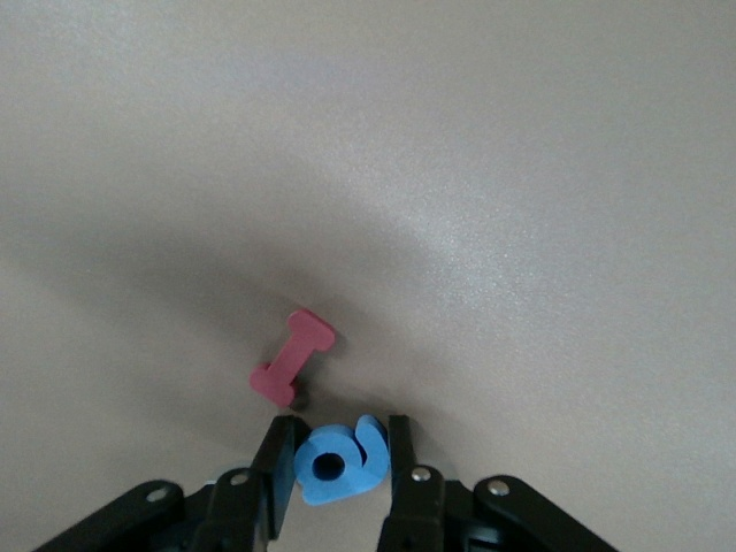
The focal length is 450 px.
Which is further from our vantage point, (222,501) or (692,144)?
(692,144)

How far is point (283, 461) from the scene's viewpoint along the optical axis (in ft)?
0.446

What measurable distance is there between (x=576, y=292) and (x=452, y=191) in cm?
5.7

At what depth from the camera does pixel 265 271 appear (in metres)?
0.153

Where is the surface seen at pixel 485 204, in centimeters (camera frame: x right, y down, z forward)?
(4.0, -2.6, 15.5)

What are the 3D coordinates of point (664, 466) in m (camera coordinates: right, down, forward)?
(0.108, 0.070, 0.163)

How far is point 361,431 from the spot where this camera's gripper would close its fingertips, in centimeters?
2.3

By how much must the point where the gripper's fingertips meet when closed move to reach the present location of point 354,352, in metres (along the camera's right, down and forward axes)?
(0.005, -0.034, -0.007)

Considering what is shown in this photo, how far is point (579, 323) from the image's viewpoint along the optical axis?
158 millimetres

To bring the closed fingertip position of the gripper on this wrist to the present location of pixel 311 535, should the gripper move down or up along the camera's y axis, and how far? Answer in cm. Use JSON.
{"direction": "down", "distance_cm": 3.4}

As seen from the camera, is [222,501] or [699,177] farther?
[699,177]

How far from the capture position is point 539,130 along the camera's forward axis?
15.4cm

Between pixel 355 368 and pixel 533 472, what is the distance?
0.075m

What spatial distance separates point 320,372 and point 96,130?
11.2 centimetres

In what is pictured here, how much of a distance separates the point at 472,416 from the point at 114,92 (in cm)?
16.6

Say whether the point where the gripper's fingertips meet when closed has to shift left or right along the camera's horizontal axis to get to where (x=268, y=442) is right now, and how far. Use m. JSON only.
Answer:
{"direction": "left", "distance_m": 0.021}

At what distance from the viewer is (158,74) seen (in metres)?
0.148

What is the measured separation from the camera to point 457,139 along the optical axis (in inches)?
6.03

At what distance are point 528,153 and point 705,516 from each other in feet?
0.491

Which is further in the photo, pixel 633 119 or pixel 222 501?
pixel 633 119

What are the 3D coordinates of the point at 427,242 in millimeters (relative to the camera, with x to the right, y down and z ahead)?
(20, -12, 155)

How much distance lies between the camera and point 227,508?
0.103 meters

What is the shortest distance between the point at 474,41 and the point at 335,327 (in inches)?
4.31

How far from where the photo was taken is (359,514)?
0.160 meters

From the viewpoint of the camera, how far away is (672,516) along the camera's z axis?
16.4cm
